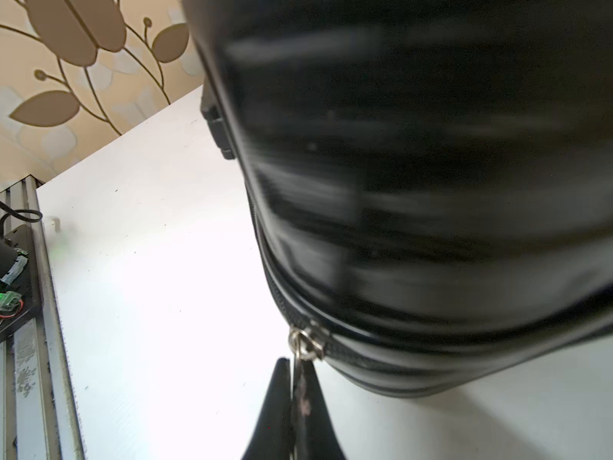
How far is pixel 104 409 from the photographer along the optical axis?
19.0cm

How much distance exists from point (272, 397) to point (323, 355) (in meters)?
0.027

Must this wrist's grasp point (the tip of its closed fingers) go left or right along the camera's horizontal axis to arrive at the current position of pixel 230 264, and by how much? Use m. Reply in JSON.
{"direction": "left", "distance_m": 0.069}

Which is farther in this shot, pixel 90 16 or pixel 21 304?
pixel 90 16

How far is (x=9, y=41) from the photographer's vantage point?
0.395 metres

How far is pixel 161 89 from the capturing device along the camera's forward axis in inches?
23.36

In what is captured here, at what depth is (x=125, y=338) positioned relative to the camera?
224 mm

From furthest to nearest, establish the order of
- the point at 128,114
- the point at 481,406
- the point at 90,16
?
the point at 128,114
the point at 90,16
the point at 481,406

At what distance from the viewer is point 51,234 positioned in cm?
35.3

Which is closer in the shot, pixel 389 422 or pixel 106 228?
pixel 389 422

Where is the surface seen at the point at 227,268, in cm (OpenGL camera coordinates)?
(-7.9, -3.5, -24.9)

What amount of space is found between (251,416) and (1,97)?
26.70 inches

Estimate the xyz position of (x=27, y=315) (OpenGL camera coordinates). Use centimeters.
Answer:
(-30.2, -8.6, -25.3)

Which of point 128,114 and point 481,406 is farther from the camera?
point 128,114

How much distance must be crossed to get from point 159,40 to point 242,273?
58.7cm

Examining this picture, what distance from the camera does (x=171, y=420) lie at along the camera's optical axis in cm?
17.7

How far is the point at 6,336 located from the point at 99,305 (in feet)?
0.343

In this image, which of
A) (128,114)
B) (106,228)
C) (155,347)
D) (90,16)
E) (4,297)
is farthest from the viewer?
(128,114)

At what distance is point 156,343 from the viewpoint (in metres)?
0.215

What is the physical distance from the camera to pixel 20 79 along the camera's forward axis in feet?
1.407

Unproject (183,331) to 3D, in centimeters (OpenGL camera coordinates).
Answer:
(-10.8, -8.3, -21.7)

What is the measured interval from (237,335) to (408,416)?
12.7cm

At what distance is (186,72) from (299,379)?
28.69 inches

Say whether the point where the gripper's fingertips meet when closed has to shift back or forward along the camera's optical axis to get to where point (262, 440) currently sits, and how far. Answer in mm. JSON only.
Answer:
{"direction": "back", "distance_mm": 31}

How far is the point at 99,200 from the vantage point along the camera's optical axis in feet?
1.253

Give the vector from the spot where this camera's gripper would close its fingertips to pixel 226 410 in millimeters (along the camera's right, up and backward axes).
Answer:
(-48, -67, -80)

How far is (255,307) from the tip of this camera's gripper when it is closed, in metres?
0.129
